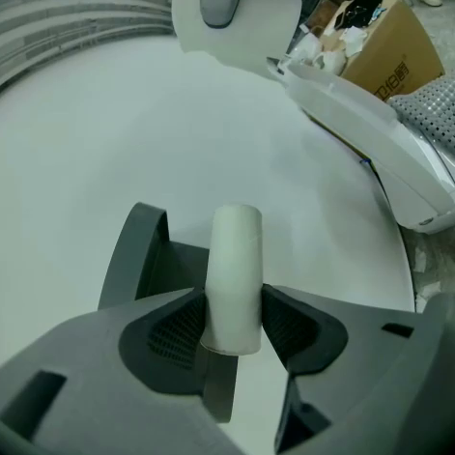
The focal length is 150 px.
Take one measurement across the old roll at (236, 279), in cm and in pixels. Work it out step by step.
Real size ≈ 3.9 cm
Opposite edges: (206, 277), (262, 282)
Size in the image = sqrt((262 - 206)^2 + (282 - 277)^2) = 56 px
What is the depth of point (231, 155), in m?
0.289
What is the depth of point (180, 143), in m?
0.263
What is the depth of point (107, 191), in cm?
17.4
